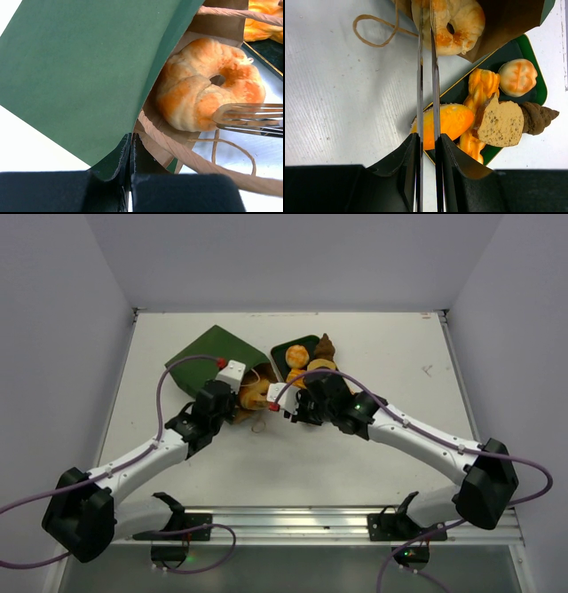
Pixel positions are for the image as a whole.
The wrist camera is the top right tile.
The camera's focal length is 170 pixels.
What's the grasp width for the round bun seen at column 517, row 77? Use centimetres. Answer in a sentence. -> The round bun seen at column 517, row 77 has a width of 7.6 cm.
